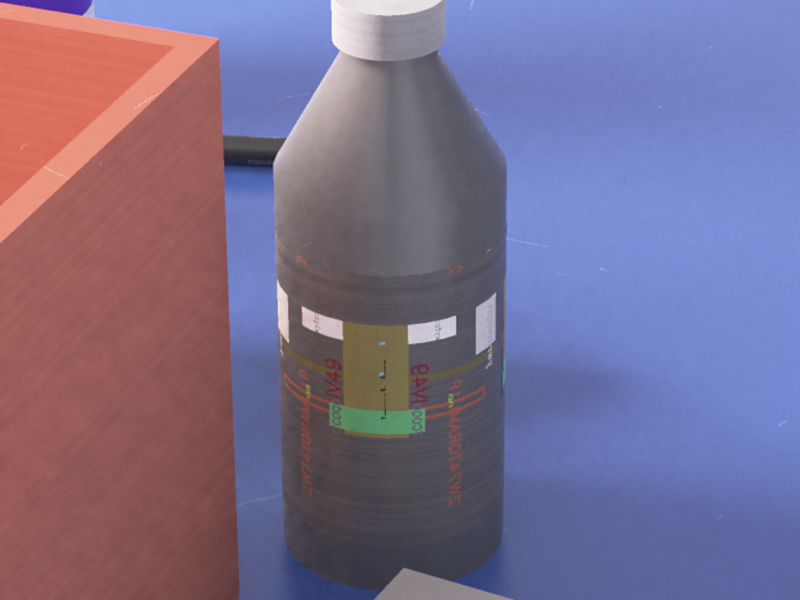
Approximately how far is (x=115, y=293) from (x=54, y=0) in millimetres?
364

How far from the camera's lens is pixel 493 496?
91.1cm

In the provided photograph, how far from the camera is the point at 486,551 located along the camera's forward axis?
0.916m

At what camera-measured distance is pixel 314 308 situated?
34.24 inches

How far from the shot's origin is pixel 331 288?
0.863 meters

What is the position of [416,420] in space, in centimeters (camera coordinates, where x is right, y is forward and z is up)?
(0.4, 87.9, -3.3)

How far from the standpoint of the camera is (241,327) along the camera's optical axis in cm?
103.6

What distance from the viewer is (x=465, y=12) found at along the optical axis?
1249 millimetres

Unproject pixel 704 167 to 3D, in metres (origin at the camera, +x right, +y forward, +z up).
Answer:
(0.106, 1.132, 0.046)

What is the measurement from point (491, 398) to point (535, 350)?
130mm

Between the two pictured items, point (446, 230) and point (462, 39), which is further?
point (462, 39)

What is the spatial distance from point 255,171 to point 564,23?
0.167 m

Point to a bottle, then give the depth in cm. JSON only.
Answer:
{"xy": [391, 309], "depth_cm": 86.1}

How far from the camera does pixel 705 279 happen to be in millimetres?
1061

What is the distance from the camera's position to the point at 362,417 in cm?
87.9

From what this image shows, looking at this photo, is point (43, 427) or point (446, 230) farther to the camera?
point (446, 230)

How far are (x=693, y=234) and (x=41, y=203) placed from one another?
391 mm
